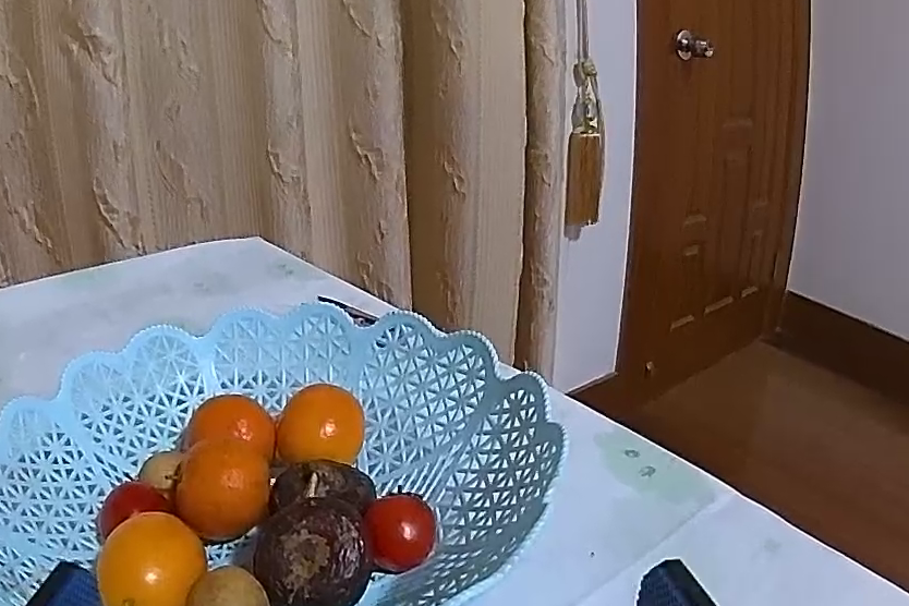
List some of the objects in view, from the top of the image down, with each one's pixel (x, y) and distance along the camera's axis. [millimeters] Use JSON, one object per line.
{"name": "gold curtain tassel", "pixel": [585, 146], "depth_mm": 1202}
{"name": "orange fruit", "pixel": [241, 417], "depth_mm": 279}
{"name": "orange fruit", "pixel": [319, 421], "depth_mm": 281}
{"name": "orange fruit", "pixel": [221, 491], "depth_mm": 238}
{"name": "red tomato", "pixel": [129, 499], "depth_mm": 244}
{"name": "red tomato", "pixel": [400, 529], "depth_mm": 231}

